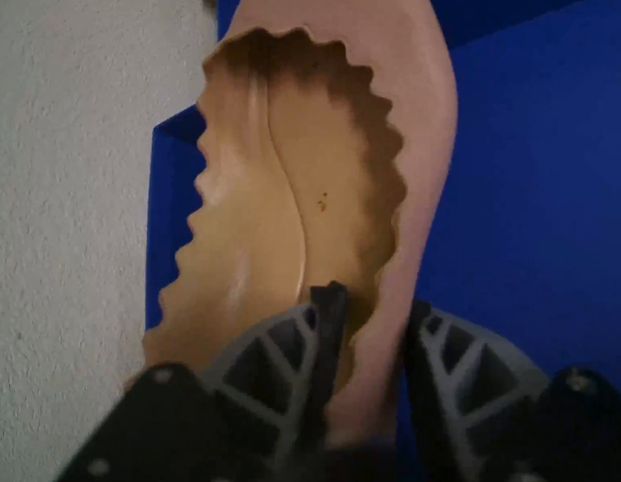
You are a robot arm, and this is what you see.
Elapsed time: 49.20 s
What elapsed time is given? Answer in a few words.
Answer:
49.20 s
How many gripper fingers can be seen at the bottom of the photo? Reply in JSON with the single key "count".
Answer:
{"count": 2}
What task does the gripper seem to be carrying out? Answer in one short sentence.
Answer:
It seems to be picking up a shoe from a box or placing it there.
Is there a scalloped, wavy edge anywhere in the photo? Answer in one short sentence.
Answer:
Yes, there is a scalloped, wavy edge in the photo.
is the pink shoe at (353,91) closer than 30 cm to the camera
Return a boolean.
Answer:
True
